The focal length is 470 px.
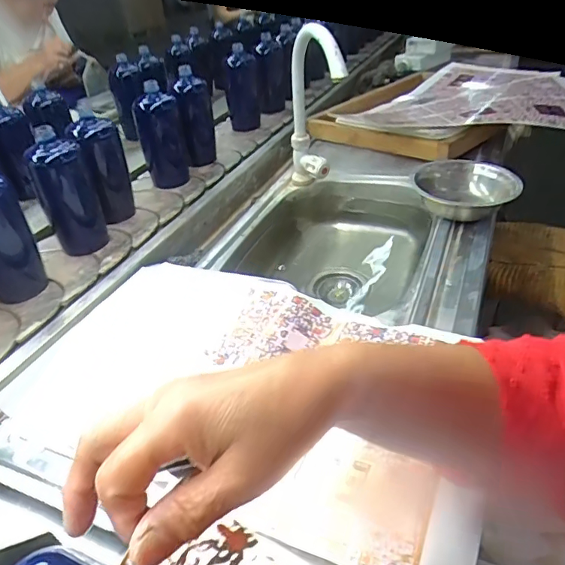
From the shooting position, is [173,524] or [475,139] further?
[475,139]

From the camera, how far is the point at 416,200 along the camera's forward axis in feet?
2.896

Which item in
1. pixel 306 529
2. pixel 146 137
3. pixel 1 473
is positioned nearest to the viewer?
pixel 306 529

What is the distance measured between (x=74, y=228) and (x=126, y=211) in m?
0.125

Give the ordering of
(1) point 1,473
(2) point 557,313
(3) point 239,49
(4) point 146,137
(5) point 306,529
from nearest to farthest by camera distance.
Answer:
(5) point 306,529, (1) point 1,473, (4) point 146,137, (2) point 557,313, (3) point 239,49

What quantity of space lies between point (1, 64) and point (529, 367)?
6.146 ft

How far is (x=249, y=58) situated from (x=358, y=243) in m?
0.554

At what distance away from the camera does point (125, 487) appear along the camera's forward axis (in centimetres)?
20.0

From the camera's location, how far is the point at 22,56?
1.563 meters

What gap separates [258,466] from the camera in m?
0.205

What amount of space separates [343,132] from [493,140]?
0.336 metres

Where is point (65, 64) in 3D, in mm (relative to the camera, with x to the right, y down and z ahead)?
(-720, -725, 1573)

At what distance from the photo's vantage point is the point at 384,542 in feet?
1.175

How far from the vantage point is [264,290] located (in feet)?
2.047

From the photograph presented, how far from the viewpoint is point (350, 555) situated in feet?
1.163

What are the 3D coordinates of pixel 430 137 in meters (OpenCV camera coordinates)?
(0.285, -0.278, 0.909)

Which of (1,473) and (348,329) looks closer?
(1,473)

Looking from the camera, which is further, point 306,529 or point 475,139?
point 475,139

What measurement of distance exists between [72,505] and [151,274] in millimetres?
485

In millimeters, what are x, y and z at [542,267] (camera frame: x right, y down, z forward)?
(549, -31, 998)

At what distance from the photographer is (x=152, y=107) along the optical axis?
2.881 feet

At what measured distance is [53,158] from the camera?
0.685 m

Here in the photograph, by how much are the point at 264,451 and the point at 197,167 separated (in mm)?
891
